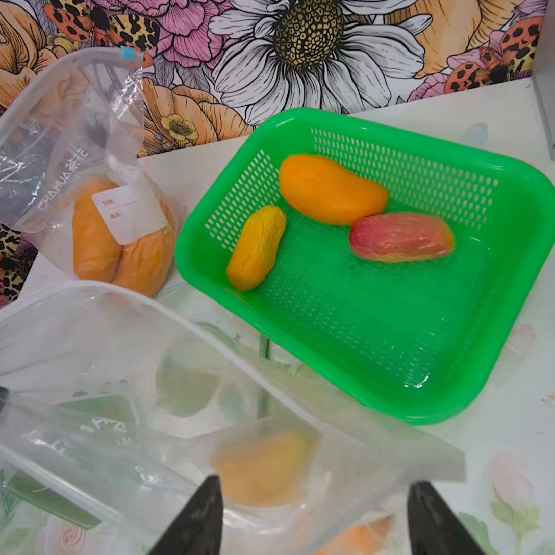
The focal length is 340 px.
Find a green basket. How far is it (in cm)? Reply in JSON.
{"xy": [403, 331], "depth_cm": 39.7}
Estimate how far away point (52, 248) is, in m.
0.44
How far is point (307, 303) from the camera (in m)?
0.45
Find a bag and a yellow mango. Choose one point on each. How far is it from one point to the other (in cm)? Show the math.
Bag: at (53, 175), depth ≈ 36.8 cm
Yellow mango: at (253, 256), depth ≈ 44.9 cm
Difference across the image ≈ 21.4 cm
Depth difference = 44.9 − 36.8 = 8.1 cm
Total distance = √(difference across the image² + depth difference²) = √(21.4² + 8.1²) = 22.9 cm
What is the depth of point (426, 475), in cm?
33.7
